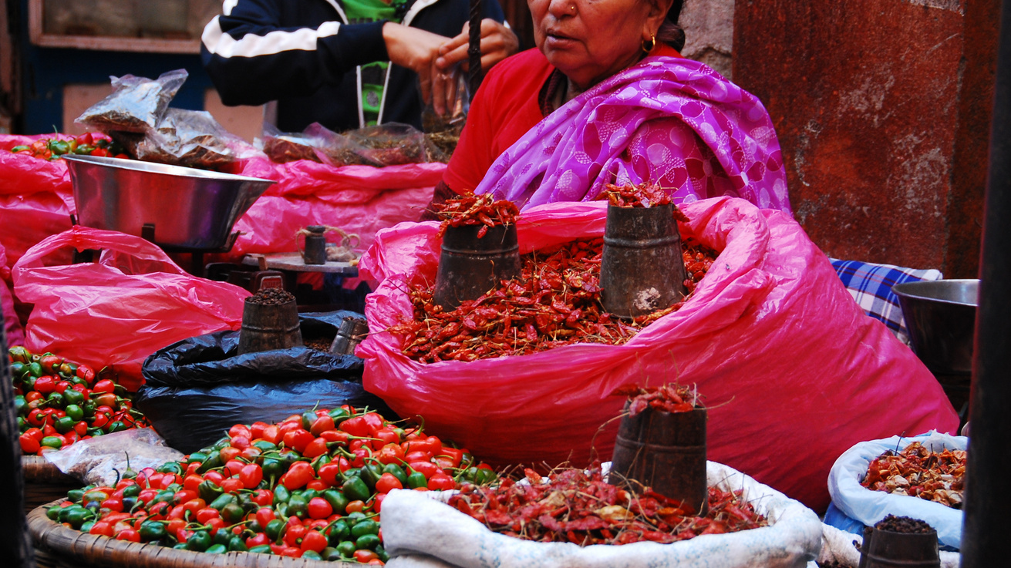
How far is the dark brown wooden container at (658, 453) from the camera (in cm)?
170.9
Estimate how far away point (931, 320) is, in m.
2.584
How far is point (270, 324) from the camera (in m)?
2.607
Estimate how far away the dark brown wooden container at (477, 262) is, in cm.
234.8
